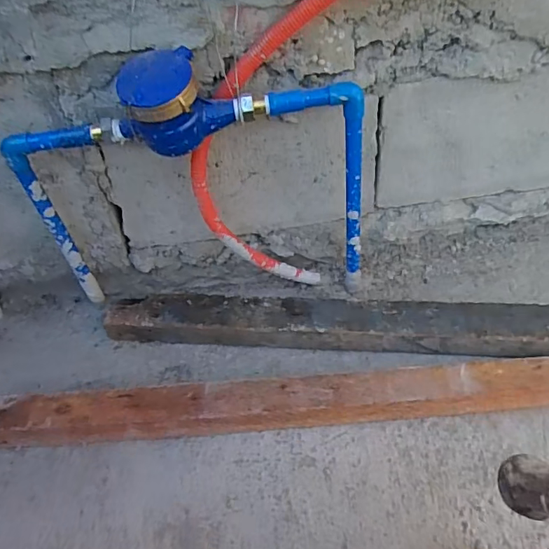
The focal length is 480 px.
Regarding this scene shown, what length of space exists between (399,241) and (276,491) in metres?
0.444

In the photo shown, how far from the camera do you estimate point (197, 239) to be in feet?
2.549

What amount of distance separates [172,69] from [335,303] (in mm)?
384

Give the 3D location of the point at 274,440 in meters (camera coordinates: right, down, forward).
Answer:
(0.000, 0.213, 0.621)

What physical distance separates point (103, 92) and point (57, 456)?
47.1 centimetres

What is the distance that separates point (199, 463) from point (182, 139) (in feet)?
1.302

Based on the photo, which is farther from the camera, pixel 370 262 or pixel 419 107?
pixel 370 262

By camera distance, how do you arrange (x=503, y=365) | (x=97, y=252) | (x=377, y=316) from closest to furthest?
(x=503, y=365)
(x=377, y=316)
(x=97, y=252)

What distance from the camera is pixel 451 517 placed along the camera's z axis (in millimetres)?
537

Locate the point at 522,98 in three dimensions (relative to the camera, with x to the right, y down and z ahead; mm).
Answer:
(338, -240, 659)

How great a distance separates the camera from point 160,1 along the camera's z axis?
50.8 cm

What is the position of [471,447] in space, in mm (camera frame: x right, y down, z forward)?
(239, 210, 587)

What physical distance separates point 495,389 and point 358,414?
0.552 ft

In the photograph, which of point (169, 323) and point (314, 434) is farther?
point (169, 323)

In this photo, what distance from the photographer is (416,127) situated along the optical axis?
678 mm

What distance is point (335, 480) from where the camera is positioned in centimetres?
57.9

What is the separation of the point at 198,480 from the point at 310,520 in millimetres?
144

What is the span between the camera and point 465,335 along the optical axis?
653mm

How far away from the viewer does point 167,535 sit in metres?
0.556

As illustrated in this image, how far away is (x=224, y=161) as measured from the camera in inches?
26.83

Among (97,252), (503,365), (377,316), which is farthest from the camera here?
(97,252)

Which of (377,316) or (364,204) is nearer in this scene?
(377,316)

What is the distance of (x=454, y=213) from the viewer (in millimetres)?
784
